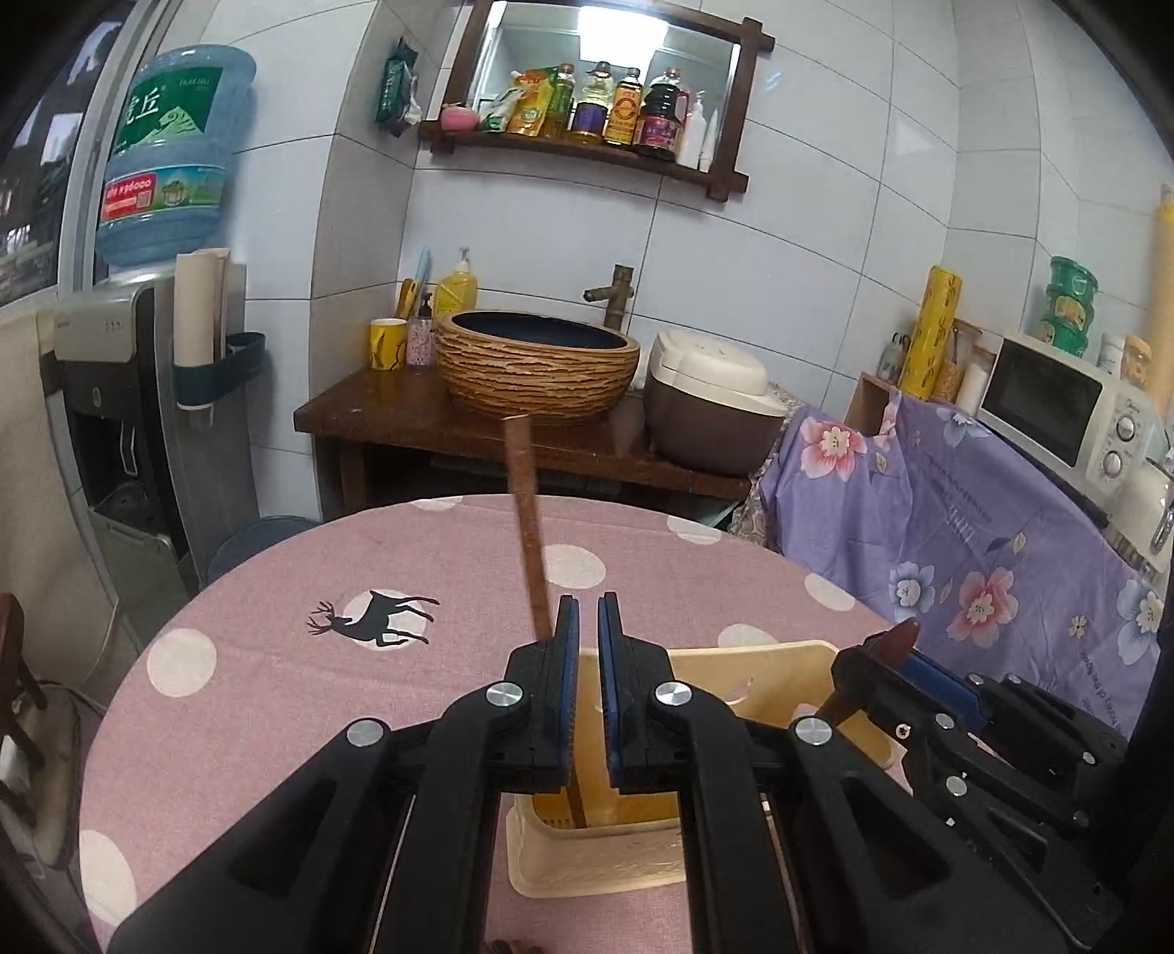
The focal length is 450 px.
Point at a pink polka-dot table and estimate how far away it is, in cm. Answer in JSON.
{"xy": [294, 661], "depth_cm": 27.0}
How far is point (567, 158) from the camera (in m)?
0.846
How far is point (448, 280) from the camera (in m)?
0.920
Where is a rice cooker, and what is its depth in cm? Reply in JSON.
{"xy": [709, 400], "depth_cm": 63.9}
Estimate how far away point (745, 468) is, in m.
0.729
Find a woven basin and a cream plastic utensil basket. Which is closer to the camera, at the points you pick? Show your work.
Woven basin: pixel (536, 362), depth: about 66.6 cm
Cream plastic utensil basket: pixel (734, 664), depth: about 17.5 cm
Comparison: 17.5 < 66.6
Closer to the camera: cream plastic utensil basket
